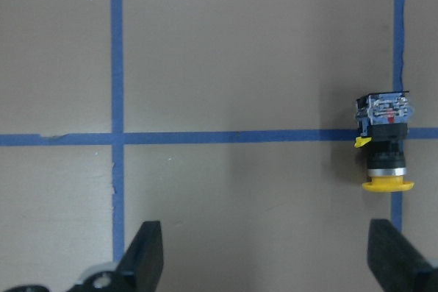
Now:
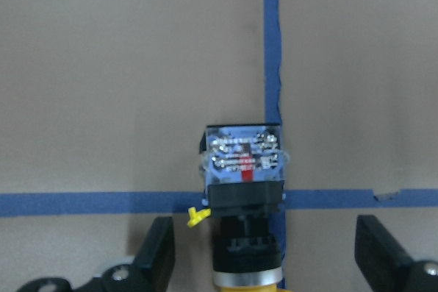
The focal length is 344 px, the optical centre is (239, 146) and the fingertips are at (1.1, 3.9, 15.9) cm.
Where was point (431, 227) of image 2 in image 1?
out of view
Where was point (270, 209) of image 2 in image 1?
[401, 138]
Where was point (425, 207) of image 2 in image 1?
out of view
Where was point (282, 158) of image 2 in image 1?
[409, 110]
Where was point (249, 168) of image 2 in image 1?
[392, 116]
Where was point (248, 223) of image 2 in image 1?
[389, 145]
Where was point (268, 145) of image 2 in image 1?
[402, 103]
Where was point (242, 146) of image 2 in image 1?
[389, 104]
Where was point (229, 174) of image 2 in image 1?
[381, 119]
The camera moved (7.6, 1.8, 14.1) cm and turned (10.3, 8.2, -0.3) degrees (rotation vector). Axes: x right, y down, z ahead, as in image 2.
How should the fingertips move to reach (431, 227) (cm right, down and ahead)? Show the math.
Match in image 1: out of view, so can't triangulate
Depth by eye ≈ 18.9 cm
Right of the camera = (x − centre x) × depth / focal length = (431 − 239) × 18.9 / 344 = 10.5 cm
Down from the camera = (y − centre y) × depth / focal length = (227 − 146) × 18.9 / 344 = 4.5 cm
From the fingertips = (right, down, depth) − fingertips = (10.5, 4.5, 18.9) − (1.1, 3.9, 15.9) = (9.4, 0.6, 3.0) cm
Would closing now pinch that exact spot? no
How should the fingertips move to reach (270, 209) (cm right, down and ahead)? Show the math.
Match in image 1: (401, 138)
Lens distortion: small
Without the rotation = (401, 138) rotated by (-10.3, -8.2, 0.3) degrees = (346, 200)
Disparity in x = 346 − 270 = 76 px
Pixels from centre = 346 − 239 = 107 px
Depth = (focal length × move right − pixels from centre × move ahead) / disparity = (344 × 7.6 − 107 × 14.1) / 76 = (2614.4 − 1508.7) / 76 = 1105.7 / 76 = 14.5 cm
Right of the camera = (x − centre x) × depth / focal length = (270 − 239) × 14.5 / 344 = 1.3 cm
Down from the camera = (y − centre y) × depth / focal length = (209 − 146) × 14.5 / 344 = 2.7 cm
From the fingertips = (right, down, depth) − fingertips = (1.3, 2.7, 14.5) − (1.1, 3.9, 15.9) = (0.2, -1.2, -1.4) cm
Would closing now pinch that exact spot? maybe
